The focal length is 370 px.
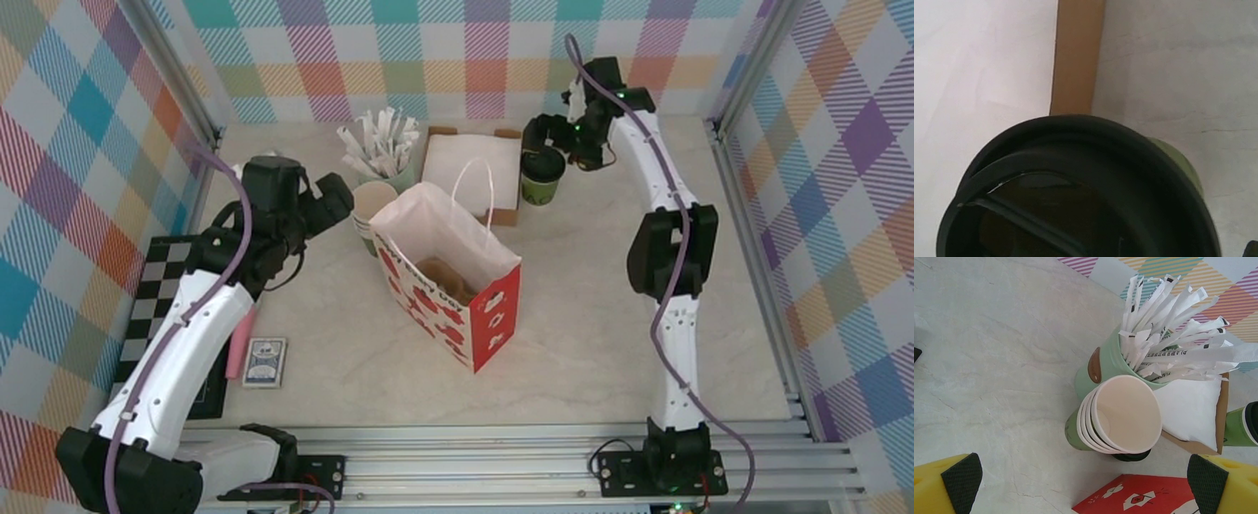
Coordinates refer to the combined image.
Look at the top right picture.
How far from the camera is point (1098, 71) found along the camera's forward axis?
21.8cm

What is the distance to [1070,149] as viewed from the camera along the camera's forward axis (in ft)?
0.329

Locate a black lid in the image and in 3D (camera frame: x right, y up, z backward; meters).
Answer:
(1081, 248), at (-0.001, -0.031, -0.093)

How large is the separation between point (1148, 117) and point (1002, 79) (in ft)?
0.275

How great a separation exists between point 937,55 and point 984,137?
0.059 m

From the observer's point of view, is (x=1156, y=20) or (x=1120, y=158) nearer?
(x=1120, y=158)

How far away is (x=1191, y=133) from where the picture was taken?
0.200 m

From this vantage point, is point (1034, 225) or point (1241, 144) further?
point (1241, 144)

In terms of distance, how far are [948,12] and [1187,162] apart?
161mm

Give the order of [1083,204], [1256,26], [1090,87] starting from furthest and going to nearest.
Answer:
[1090,87]
[1256,26]
[1083,204]

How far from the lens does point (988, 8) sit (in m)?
0.197

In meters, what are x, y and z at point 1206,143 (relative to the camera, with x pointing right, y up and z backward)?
(0.063, -0.008, -0.198)

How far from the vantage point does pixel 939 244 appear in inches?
4.32

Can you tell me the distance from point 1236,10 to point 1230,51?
20 mm

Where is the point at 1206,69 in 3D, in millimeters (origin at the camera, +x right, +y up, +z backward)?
(63, 31, -196)

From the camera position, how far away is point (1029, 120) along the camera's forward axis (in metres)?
0.113

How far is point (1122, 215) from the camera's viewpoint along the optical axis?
0.291 feet

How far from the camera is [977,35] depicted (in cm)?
20.1
